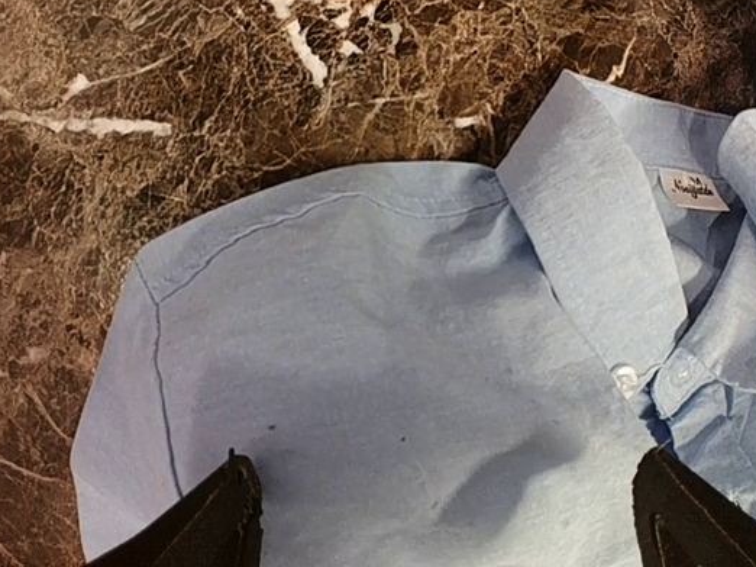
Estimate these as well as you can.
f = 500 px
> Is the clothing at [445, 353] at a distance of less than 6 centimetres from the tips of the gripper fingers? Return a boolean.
True
